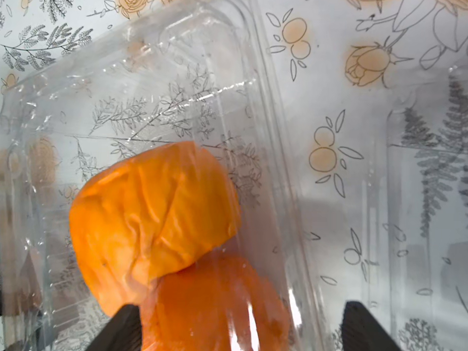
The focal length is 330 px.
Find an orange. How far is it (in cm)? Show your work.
Location: (155, 211)
Edge pixels: (117, 163), (181, 269)
Size in the image = sqrt((181 - 117)^2 + (269 - 163)^2) = 124 px
Physical size ≈ 4.8 cm
Distance from the camera = focal length * physical size / size in the image = 330 * 4.8 / 124 = 12.8 cm
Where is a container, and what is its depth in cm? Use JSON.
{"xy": [171, 79], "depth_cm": 20.0}
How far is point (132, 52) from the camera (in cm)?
21.6
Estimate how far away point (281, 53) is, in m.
0.170
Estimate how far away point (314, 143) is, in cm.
15.9
